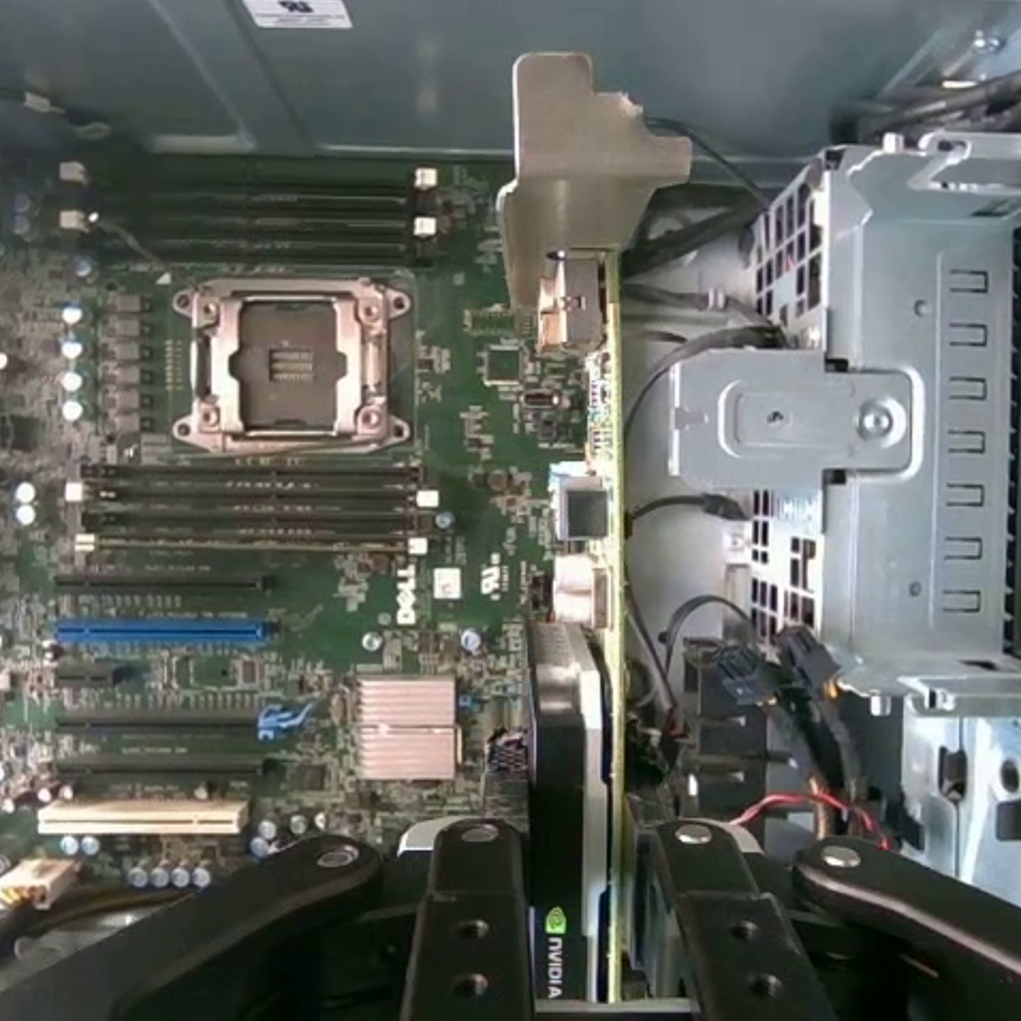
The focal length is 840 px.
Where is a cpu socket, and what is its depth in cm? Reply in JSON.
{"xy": [287, 353], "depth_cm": 36.5}
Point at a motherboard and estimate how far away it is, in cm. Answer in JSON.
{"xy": [253, 428], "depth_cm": 36.4}
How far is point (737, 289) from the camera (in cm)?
39.0
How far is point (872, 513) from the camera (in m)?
0.30
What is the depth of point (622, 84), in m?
0.30
